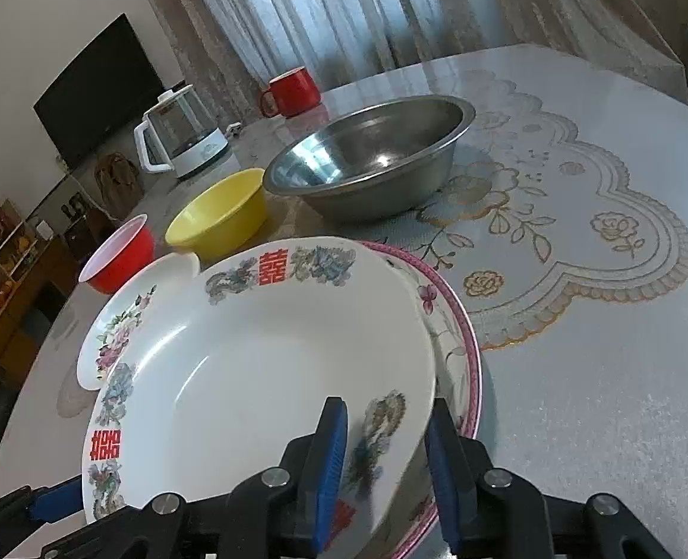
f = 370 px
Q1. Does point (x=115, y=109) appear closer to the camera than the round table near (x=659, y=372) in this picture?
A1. nope

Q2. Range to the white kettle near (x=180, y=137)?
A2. 0.632 m

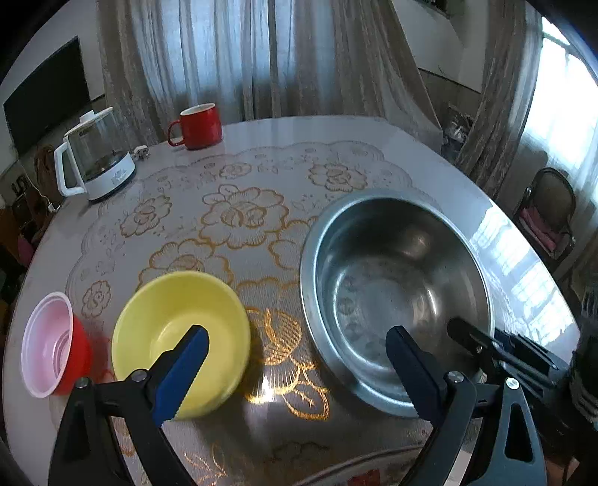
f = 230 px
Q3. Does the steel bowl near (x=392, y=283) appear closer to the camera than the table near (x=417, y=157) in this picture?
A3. yep

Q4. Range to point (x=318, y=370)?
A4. 0.166 m

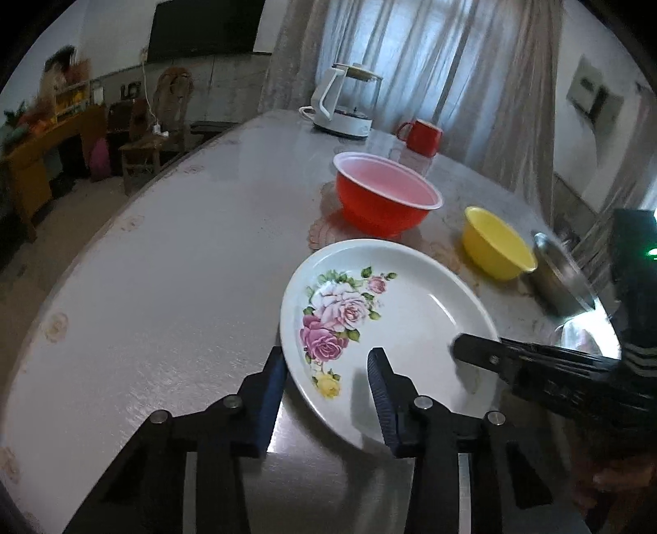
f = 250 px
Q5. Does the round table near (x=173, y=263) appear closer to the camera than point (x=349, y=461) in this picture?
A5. nope

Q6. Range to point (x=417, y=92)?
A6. 1.239 m

